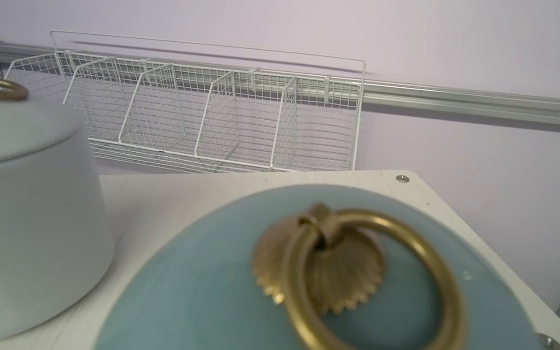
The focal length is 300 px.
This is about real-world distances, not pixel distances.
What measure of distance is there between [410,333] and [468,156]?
47.8cm

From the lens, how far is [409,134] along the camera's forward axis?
46.3cm

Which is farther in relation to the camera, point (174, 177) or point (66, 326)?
point (174, 177)

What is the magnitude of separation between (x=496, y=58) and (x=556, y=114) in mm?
109

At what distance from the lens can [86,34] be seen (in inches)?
21.80

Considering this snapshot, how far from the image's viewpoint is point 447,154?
1.501 feet

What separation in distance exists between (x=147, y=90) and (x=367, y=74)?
1.291 feet

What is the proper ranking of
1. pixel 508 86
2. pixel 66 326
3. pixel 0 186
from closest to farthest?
pixel 0 186 → pixel 66 326 → pixel 508 86

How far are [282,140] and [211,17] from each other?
0.694 feet

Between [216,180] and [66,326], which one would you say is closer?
[66,326]

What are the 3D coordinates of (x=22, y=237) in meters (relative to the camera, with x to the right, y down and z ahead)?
(-0.097, 0.022, 0.125)

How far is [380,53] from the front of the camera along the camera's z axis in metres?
0.422

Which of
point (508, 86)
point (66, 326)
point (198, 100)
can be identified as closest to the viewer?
point (66, 326)

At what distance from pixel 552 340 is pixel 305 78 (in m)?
0.399

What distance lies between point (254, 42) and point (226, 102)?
0.109 meters

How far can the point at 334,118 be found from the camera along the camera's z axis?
48.1 cm

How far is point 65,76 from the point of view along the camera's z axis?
0.583 m

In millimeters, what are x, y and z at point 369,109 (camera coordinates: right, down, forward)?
(148, -100, 468)

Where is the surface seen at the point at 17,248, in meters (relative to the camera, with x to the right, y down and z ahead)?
(-0.099, 0.026, 0.125)

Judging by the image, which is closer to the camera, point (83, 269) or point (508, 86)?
point (83, 269)

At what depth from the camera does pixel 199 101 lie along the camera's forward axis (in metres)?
0.548

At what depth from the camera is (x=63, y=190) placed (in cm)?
13.3

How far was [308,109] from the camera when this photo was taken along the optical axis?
0.489 m
